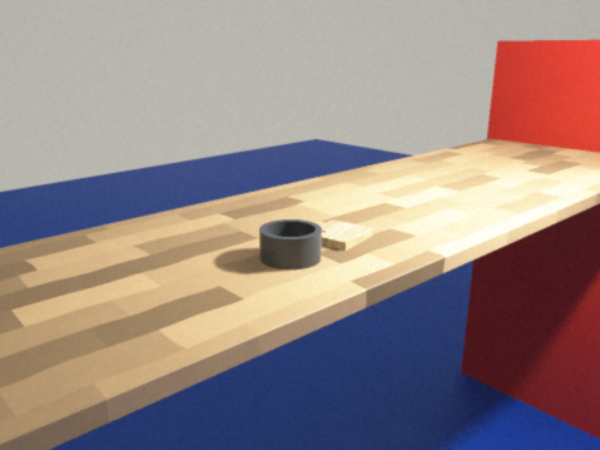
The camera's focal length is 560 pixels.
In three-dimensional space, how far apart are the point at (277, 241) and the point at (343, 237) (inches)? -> around 6 inches
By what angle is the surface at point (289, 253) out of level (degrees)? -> around 90 deg
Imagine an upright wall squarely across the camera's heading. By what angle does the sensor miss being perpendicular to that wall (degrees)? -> around 72 deg
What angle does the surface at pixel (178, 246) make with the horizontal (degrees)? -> around 0 deg
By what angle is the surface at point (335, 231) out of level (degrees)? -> around 0 deg
